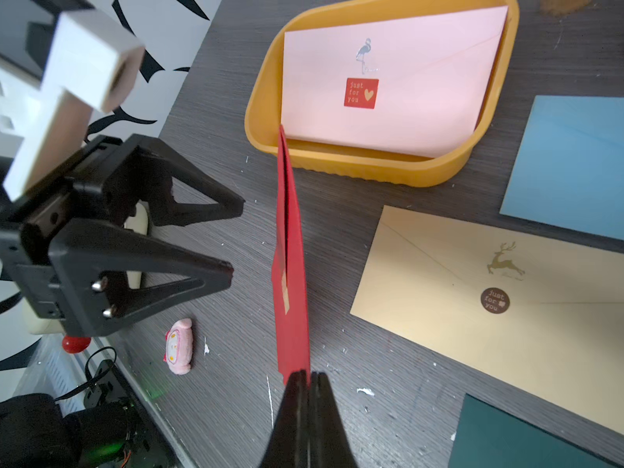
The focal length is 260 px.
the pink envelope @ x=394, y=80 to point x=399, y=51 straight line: 2.3 cm
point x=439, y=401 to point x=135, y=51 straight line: 29.0 cm
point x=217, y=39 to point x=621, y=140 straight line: 59.4 cm
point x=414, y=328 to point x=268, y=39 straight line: 45.8 cm
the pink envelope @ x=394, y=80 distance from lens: 25.2 cm
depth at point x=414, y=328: 23.2 cm
